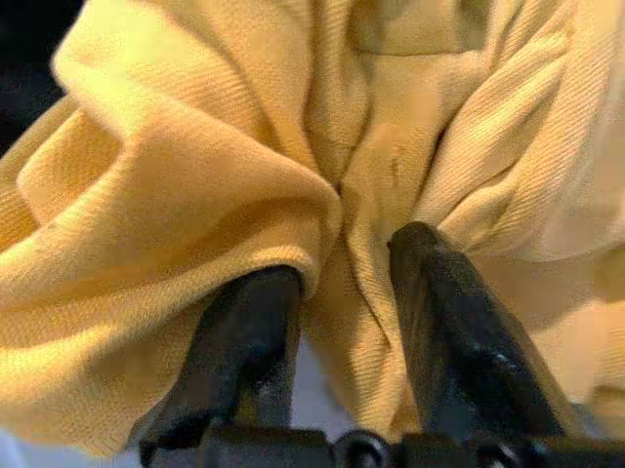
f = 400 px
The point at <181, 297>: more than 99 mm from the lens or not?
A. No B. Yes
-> A
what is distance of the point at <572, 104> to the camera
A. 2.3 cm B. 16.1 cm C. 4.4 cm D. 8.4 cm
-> D
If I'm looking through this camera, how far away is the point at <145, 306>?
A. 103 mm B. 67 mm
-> B
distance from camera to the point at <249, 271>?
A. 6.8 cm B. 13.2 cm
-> A
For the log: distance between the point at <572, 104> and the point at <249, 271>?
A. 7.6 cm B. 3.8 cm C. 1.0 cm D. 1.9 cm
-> A
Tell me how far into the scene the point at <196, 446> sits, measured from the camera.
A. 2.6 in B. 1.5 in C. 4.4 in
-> A
